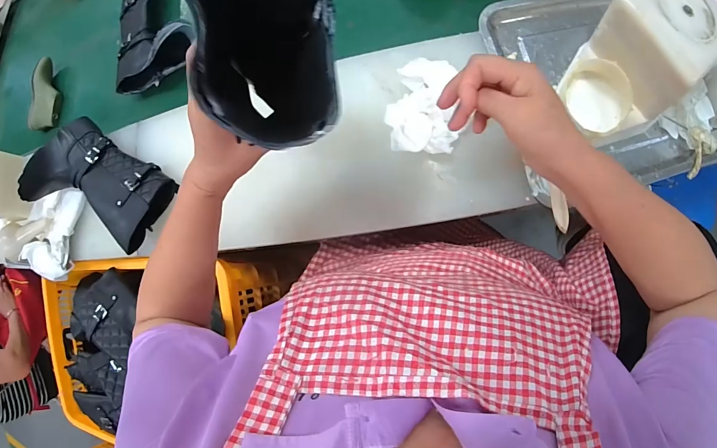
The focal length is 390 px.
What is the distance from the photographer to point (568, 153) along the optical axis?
0.252 metres

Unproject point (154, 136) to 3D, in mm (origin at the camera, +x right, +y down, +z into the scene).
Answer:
(-365, -148, 603)

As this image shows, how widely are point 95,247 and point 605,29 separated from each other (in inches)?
35.47

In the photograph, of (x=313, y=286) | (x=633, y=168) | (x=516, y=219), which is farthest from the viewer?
(x=516, y=219)

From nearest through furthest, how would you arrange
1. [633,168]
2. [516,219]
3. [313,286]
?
1. [313,286]
2. [633,168]
3. [516,219]

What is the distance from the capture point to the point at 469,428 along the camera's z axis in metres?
0.218

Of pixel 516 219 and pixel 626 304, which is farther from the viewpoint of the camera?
pixel 516 219

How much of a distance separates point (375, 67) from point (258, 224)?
271 mm

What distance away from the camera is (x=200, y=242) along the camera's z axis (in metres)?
0.357

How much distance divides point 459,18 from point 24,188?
2.696 feet

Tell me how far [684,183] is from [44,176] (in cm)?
133.2

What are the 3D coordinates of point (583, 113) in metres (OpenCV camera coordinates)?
(0.268, -0.122, 0.383)

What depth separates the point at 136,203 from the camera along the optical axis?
52.5 centimetres

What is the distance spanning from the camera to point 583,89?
0.389 meters

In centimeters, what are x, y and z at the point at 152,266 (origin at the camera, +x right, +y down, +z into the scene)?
(-21.4, 5.0, 35.9)

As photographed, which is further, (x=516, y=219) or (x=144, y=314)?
(x=516, y=219)

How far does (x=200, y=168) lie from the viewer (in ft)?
1.047

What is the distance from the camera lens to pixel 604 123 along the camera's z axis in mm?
382

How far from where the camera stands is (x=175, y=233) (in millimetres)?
345

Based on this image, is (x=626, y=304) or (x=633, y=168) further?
(x=633, y=168)

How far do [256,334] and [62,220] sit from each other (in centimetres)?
60.4

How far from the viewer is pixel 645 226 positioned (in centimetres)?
25.9

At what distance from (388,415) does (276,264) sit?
2.049ft
